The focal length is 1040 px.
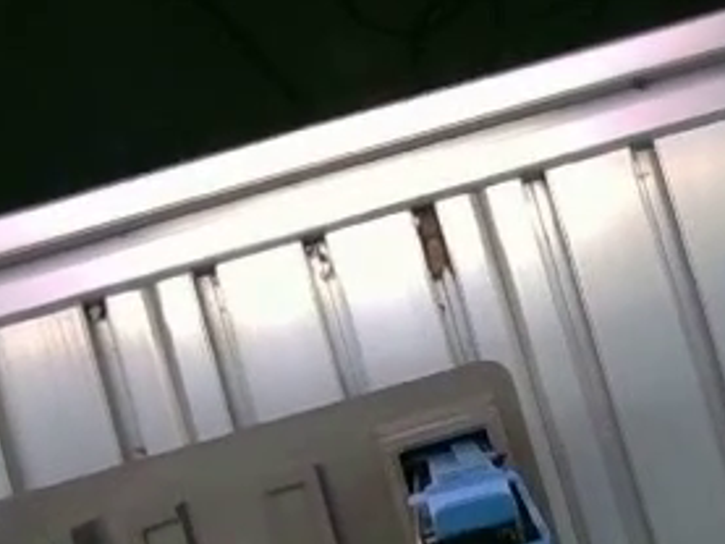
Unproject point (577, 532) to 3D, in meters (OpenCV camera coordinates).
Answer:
(0.074, 0.089, 0.349)

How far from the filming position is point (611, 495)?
349mm

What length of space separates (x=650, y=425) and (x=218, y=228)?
0.539 ft

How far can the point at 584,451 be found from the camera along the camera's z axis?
1.150 feet

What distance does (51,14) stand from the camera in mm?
1222

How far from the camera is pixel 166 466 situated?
1.155 ft

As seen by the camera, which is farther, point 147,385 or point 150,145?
point 150,145

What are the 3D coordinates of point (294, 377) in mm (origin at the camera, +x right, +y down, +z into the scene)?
(-23, 37, 360)

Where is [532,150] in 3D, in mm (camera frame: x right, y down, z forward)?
(60, -42, 361)

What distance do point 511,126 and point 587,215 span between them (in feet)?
0.135

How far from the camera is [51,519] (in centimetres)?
35.1

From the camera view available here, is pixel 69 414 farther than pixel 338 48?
No

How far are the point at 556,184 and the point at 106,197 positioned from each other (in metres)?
0.156

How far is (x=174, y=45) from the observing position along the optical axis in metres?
1.205

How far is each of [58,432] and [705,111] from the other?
25.1 cm

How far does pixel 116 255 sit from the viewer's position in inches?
14.49

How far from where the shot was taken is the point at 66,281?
0.368 metres

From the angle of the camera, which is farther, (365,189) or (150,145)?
(150,145)

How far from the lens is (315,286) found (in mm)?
364

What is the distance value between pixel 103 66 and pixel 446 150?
3.032 ft

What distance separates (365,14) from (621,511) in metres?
0.926
